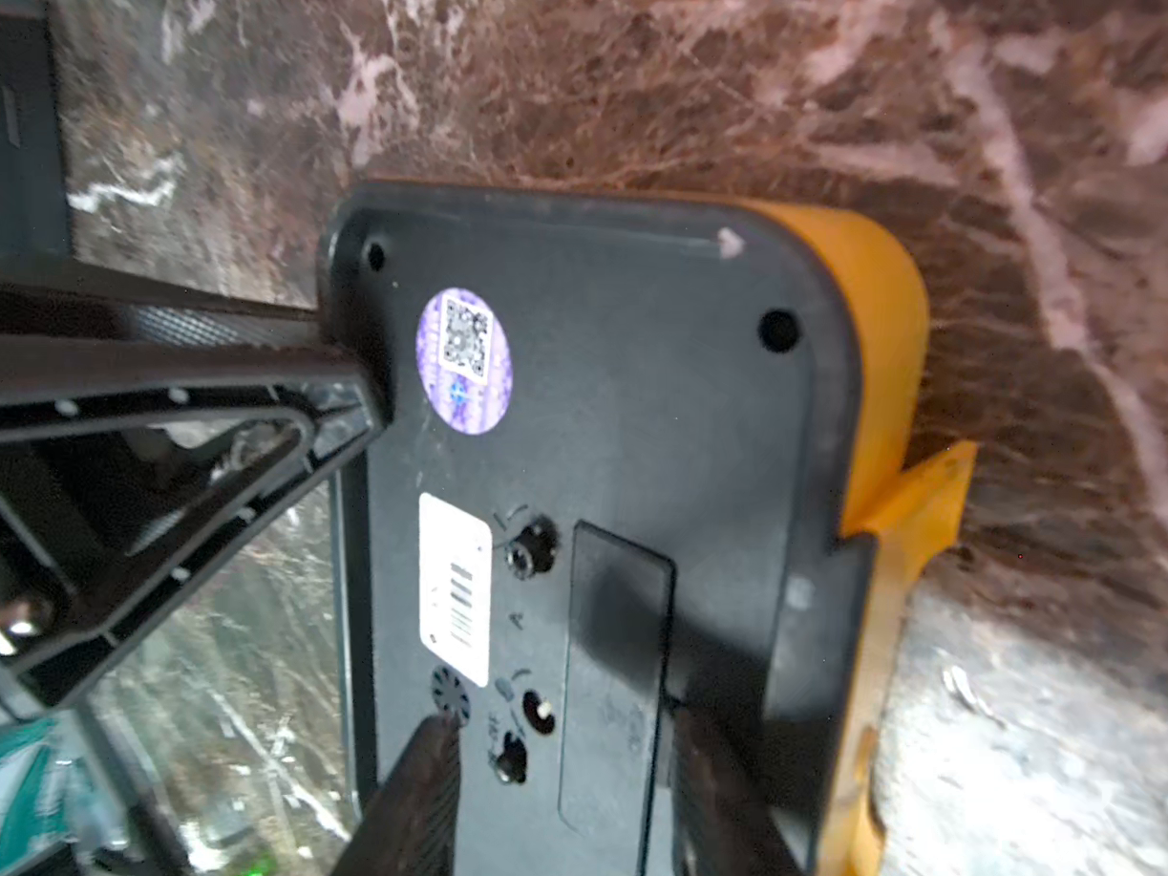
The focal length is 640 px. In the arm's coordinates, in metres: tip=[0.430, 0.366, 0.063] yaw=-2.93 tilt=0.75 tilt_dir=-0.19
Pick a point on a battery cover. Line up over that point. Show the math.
Battery cover: at (619, 657)
Going straight down, the gripper lands at: (600, 709)
Error right in the picture ≈ 0.003 m
Error up in the picture ≈ 0.010 m
Picture right, in the arm's axes = (cos(yaw), sin(yaw)) = (cos(-2.93), sin(-2.93)) = (-0.978, -0.210)
Picture up, in the arm's axes = (-sin(yaw), cos(yaw)) = (0.210, -0.978)
Move = error right · picture right + error up · picture up = 0.003 · (-0.978, -0.210) + 0.010 · (0.210, -0.978) = (-0.001, -0.010) m
New position = tip + move = (0.430, 0.366) + (-0.001, -0.010) = (0.429, 0.356) m
Length of the move = √((-0.001)² + (-0.010)²) = 0.010 m
Lined up to begin with (within 0.02 m)? 0.010 < 0.02, so yes
